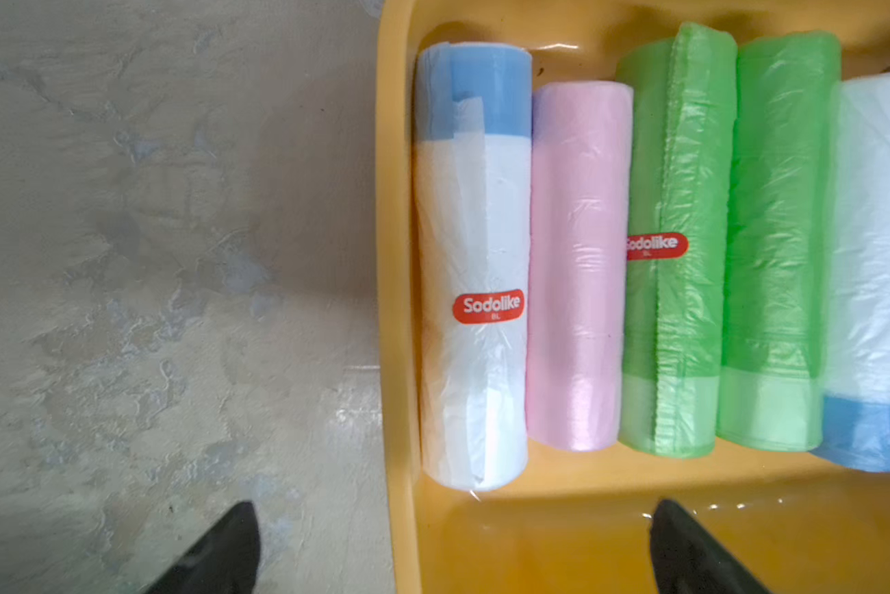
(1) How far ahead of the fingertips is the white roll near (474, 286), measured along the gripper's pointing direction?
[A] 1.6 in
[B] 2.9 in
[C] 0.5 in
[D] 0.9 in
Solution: B
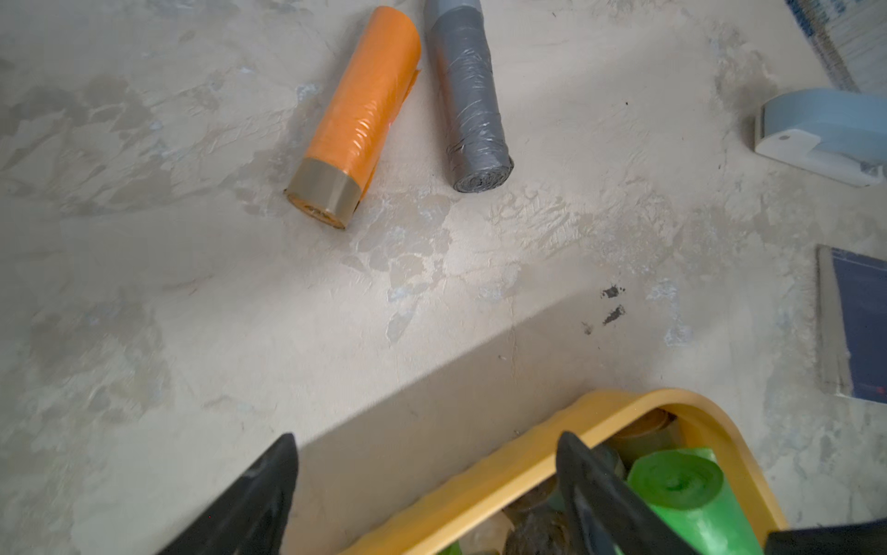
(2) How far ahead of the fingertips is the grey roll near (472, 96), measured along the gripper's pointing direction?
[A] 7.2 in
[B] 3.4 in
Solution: A
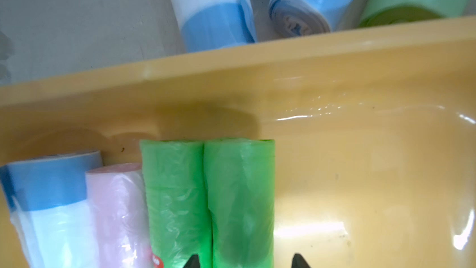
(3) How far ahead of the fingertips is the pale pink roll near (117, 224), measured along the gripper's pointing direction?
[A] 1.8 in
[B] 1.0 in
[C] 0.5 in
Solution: B
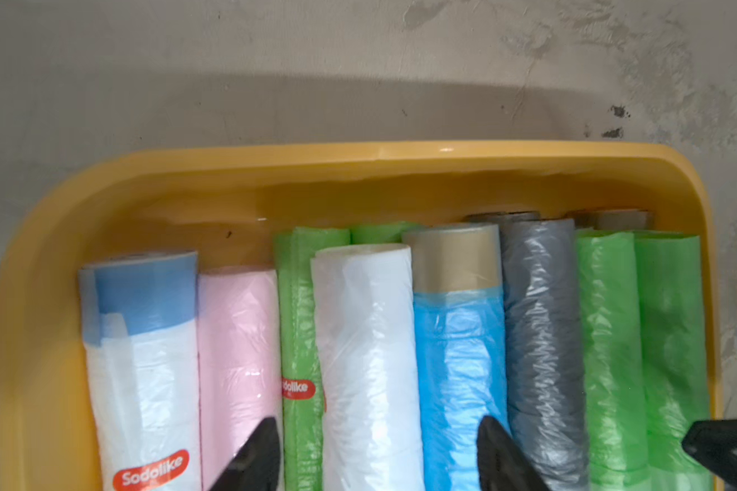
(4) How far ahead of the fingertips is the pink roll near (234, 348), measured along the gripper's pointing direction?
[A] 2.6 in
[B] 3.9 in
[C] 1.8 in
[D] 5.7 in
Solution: A
